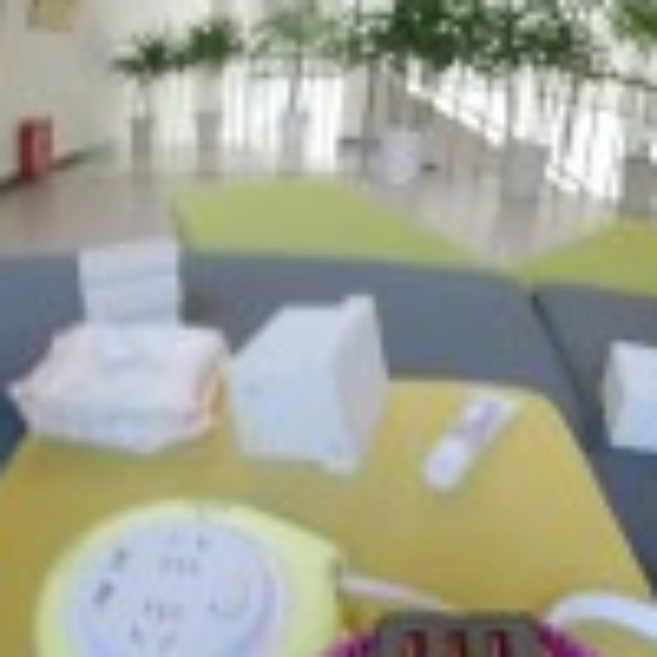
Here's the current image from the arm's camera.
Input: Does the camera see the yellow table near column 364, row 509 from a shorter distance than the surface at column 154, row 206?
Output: yes
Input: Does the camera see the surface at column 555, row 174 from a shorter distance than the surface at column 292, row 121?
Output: yes
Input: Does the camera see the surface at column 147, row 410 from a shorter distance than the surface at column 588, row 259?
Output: yes
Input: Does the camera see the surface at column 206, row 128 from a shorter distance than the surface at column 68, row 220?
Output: no
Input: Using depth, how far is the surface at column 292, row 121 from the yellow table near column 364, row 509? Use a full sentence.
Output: The 3D distance between the surface at column 292, row 121 and the yellow table near column 364, row 509 comes to 5.46 m.
